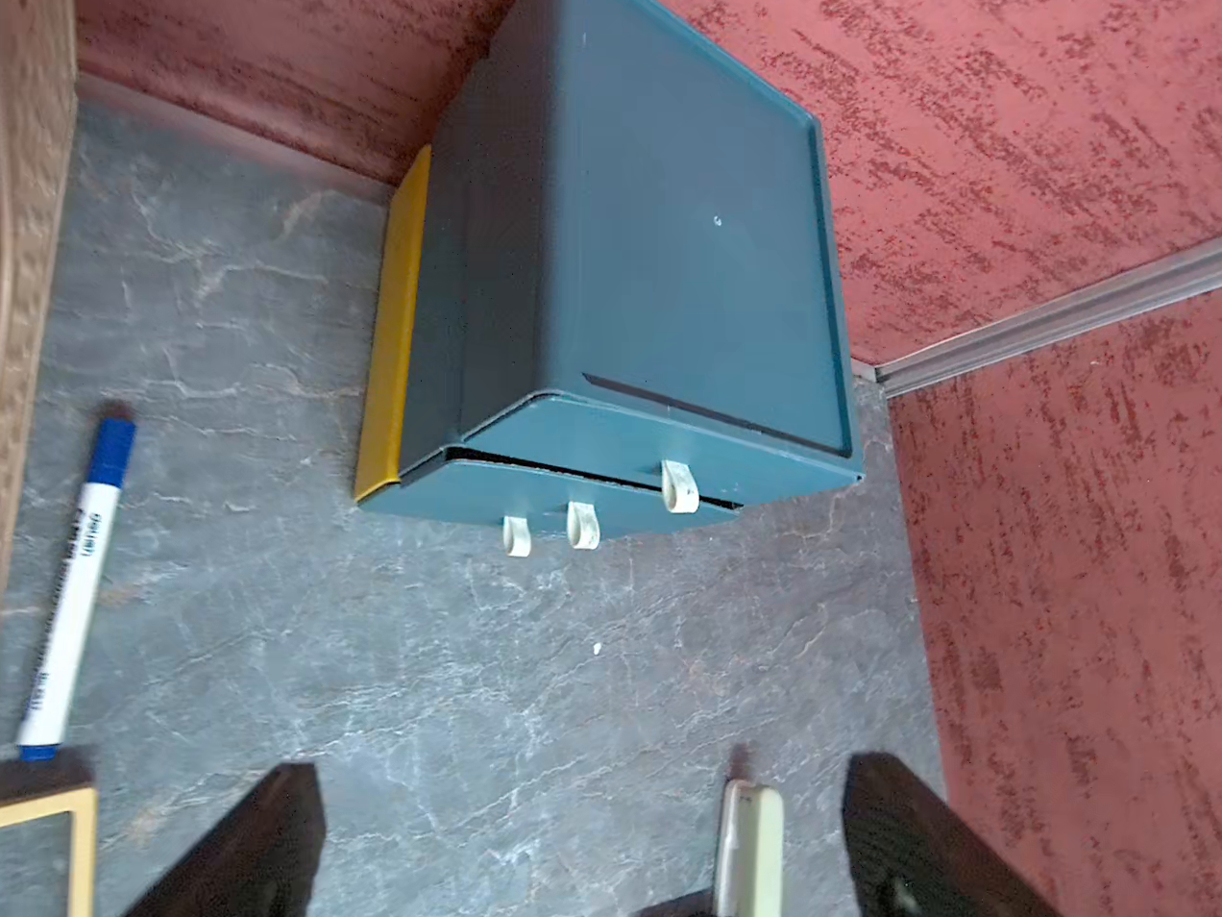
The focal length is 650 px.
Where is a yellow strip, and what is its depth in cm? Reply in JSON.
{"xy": [382, 420], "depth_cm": 36.2}
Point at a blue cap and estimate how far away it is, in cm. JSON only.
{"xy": [113, 429], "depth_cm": 32.2}
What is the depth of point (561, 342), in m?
0.23
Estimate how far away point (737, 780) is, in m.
0.52
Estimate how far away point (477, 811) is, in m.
0.39
